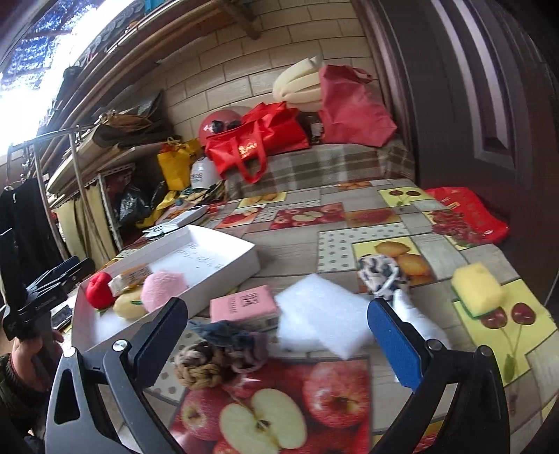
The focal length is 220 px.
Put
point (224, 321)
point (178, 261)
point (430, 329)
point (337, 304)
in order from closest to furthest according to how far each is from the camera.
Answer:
point (430, 329) < point (337, 304) < point (224, 321) < point (178, 261)

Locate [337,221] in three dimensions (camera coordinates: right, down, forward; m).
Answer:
(0.120, -0.031, 0.416)

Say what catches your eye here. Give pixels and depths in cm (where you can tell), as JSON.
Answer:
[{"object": "table", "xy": [367, 217], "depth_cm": 40.2}, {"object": "pink tissue pack", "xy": [245, 302], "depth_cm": 21.7}, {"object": "patterned scrunchie", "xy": [379, 272], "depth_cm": 17.9}, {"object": "yellow sponge", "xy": [477, 290]}, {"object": "tray", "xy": [224, 258]}]

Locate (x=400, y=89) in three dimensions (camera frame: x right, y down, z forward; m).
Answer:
(0.472, -0.560, 0.576)

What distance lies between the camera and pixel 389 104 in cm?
69.7

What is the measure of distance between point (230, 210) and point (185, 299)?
0.458 meters

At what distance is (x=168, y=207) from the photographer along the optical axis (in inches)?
41.27

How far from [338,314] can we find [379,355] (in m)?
0.057

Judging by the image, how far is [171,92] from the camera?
102.0 centimetres

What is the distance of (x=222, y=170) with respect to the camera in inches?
32.47

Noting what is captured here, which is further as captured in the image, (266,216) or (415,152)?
(415,152)

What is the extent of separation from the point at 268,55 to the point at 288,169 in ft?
2.375

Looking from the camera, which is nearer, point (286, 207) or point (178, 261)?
point (178, 261)

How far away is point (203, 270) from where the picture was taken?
1.137 feet

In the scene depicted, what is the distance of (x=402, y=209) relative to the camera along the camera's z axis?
15.55 inches

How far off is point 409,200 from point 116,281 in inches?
23.56

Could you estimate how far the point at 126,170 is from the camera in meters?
1.069

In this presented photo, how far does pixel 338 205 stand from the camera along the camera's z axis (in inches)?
19.34
